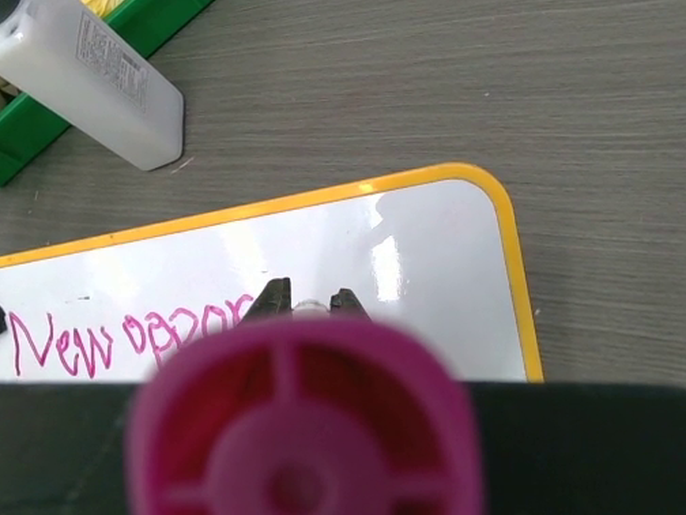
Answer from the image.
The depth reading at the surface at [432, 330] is 20.3 cm.
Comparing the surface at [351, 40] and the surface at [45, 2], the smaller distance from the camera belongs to the surface at [45, 2].
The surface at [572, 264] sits 30.1 cm from the camera.
